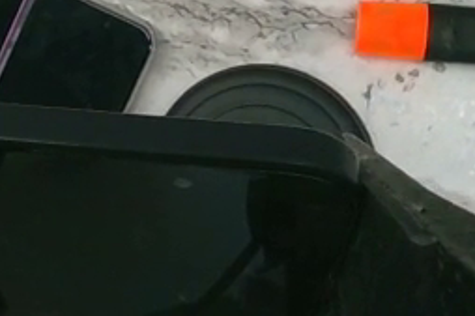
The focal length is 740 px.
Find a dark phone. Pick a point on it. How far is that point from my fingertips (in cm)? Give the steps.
Where the fingertips would meet: at (145, 150), depth ~ 14.9 cm
Dark phone: at (79, 57), depth ~ 38.0 cm
Forward = object depth - fingertip depth = 38.0 - 14.9 = 23.1 cm
Right of the fingertips ~ -4.3 cm
Down from the fingertips ~ -1.8 cm
Total distance = sqrt(forward**2 + right**2 + down**2) = sqrt(23.1**2 + (-4.3)**2 + (-1.8)**2) = 23.6 cm
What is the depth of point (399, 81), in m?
0.356
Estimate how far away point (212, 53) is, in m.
0.376
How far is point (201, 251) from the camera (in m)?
0.127
